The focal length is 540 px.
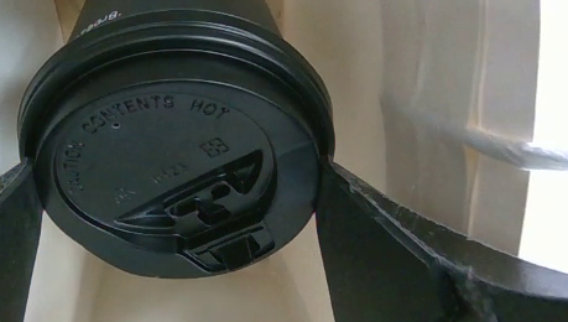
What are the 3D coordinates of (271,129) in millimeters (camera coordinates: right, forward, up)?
(-3, 133, 8)

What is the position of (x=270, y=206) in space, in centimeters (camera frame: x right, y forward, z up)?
(-0.4, 15.2, -1.2)

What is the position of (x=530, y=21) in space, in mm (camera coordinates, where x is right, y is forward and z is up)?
(42, 100, 24)

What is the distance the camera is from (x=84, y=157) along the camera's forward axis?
13.2 centimetres

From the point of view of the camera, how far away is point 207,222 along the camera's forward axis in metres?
0.156

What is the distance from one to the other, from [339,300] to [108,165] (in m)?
0.066

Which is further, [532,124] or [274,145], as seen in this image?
[274,145]

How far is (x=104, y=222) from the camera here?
15.1 centimetres

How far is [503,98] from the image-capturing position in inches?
4.25

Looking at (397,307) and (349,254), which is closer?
(397,307)

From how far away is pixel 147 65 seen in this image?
12.1cm

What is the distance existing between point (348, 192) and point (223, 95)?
0.116ft

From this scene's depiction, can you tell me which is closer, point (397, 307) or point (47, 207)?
point (397, 307)

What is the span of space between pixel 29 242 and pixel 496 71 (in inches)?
4.27

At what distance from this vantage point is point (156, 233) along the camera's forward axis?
15.7 centimetres

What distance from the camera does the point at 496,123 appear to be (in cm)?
11.0

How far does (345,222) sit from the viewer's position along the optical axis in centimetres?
12.5

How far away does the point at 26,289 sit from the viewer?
0.397ft

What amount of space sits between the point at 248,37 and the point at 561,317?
8.9 cm

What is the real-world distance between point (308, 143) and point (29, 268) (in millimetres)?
75

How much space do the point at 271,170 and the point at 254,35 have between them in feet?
0.119
